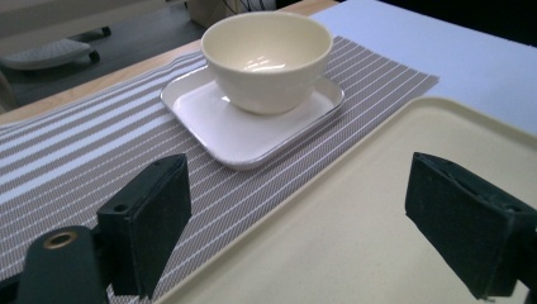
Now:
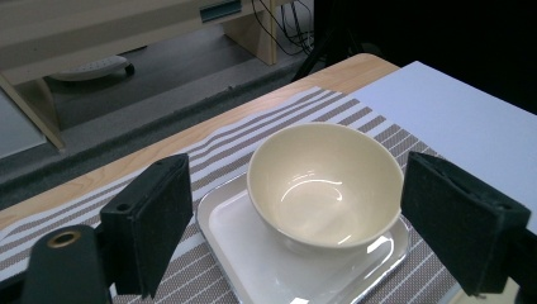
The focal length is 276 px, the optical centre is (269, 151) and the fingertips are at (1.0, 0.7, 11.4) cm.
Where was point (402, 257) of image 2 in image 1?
[336, 108]
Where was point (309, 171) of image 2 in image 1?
[258, 59]
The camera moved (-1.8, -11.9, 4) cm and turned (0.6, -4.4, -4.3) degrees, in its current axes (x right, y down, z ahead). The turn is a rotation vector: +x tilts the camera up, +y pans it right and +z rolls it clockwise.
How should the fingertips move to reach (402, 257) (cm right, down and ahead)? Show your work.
Match in image 1: (336, 108)
Lens distortion: small
With the camera's turn undone = (336, 108) rotated by (-0.6, 4.4, 4.3) degrees = (362, 116)
Disparity in y = 116 - 257 = -141 px
Pixels from centre = 116 - 151 = -35 px
Depth = (focal length * move down - pixels from centre * move ahead) / disparity = (276 * (-11.9) - (-35) * 4) / (-141) = (-3284.4 - (-140)) / (-141) = -3144.4 / (-141) = 22.3 cm
Right of the camera = (x - centre x) * depth / focal length = (402 - 269) * 22.3 / 276 = 10.7 cm
Down from the camera = (y - centre y) * depth / focal length = (257 - 151) * 22.3 / 276 = 8.6 cm
Offset = (right, down, depth) - fingertips = (10.7, 8.6, 22.3) - (1.0, 0.7, 11.4) = (9.7, 7.9, 10.9) cm
Is that point where the fingertips would close? no
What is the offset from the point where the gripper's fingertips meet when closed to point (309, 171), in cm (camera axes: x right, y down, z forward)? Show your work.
Match in image 1: (258, 59)
Lens distortion: small
With the camera's turn undone = (258, 59) rotated by (-0.6, 4.4, 4.3) degrees = (286, 62)
Disparity in y = 62 - 171 = -109 px
Pixels from centre = 62 - 151 = -89 px
Depth = (focal length * move down - pixels from centre * move ahead) / disparity = (276 * (-11.9) - (-89) * 4) / (-109) = (-3284.4 - (-356)) / (-109) = -2928.4 / (-109) = 26.9 cm
Right of the camera = (x - centre x) * depth / focal length = (309 - 269) * 26.9 / 276 = 3.9 cm
Down from the camera = (y - centre y) * depth / focal length = (171 - 151) * 26.9 / 276 = 1.9 cm
Offset = (right, down, depth) - fingertips = (3.9, 1.9, 26.9) - (1.0, 0.7, 11.4) = (2.9, 1.2, 15.5) cm
Is that point where the fingertips would close? no
